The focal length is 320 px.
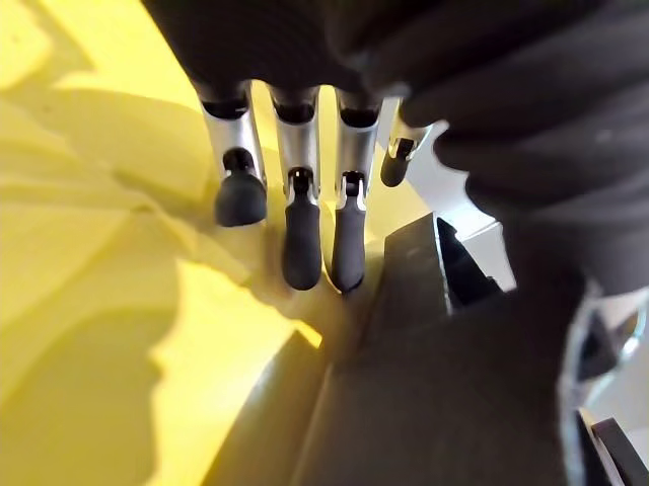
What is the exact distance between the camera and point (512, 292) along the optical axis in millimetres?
75

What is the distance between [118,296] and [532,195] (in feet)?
0.30

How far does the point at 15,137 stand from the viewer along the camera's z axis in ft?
0.24

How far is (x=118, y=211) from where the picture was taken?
85mm

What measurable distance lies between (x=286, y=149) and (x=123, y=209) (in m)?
0.05

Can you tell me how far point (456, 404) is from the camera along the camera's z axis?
0.06 meters

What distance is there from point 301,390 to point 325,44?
87 mm

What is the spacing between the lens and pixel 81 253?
0.07 m

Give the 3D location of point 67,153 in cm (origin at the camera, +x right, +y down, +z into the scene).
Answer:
(-6.6, -2.7, 8.0)

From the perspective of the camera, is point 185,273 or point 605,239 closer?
point 605,239

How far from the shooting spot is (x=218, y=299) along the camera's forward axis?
0.10m

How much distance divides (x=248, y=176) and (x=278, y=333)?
0.176ft

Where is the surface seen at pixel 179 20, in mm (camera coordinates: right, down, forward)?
(-28, -46, 61)

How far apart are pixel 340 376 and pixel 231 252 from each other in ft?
0.18

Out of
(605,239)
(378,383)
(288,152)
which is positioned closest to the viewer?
(605,239)

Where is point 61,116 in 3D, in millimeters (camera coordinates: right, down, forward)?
(-69, -37, 82)

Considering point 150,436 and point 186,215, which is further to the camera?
point 186,215

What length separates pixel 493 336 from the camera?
66 millimetres

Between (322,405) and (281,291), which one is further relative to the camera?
(281,291)

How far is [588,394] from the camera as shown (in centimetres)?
7.3

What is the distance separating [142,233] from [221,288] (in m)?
0.03

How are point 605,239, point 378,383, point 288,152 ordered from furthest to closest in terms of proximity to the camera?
1. point 288,152
2. point 378,383
3. point 605,239

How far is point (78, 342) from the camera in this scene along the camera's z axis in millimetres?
67
